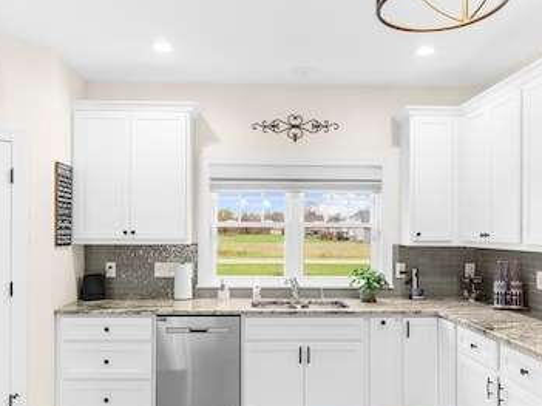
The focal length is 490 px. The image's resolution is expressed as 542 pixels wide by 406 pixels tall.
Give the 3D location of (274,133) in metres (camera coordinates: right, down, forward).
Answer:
(0.02, -0.60, 4.33)

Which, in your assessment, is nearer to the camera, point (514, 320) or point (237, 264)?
point (514, 320)

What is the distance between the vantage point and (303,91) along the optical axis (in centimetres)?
437

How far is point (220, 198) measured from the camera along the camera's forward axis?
4370mm

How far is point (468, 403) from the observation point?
10.4ft

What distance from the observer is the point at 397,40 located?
11.0ft

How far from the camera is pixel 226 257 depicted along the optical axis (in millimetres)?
4320

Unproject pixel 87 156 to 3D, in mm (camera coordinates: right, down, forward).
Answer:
(-1446, -357, 3856)

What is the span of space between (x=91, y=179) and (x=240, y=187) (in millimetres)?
1238

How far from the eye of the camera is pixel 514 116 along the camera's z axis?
327cm

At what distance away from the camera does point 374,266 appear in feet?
14.4

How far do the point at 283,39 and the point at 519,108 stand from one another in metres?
1.59

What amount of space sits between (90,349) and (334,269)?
2.15 meters

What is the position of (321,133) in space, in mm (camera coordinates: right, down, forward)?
(442, -597, 4349)

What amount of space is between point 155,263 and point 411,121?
243cm

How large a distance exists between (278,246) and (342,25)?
1.98 meters

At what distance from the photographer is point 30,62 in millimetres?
3390

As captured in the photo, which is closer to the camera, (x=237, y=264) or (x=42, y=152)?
(x=42, y=152)

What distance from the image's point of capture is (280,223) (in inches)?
172

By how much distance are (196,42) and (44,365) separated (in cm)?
248

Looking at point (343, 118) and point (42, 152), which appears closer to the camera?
point (42, 152)
